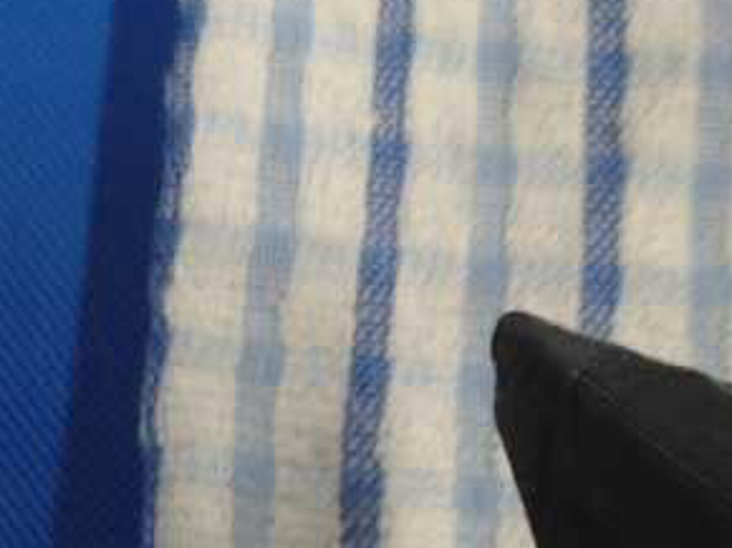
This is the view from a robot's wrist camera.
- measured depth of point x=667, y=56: 0.20m
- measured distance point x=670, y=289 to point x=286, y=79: 0.05m
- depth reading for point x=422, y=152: 0.20m
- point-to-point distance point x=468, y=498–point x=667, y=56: 0.06m
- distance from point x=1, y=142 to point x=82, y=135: 0.01m
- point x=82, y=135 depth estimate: 0.19m
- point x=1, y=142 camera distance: 0.19m
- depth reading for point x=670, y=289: 0.20m
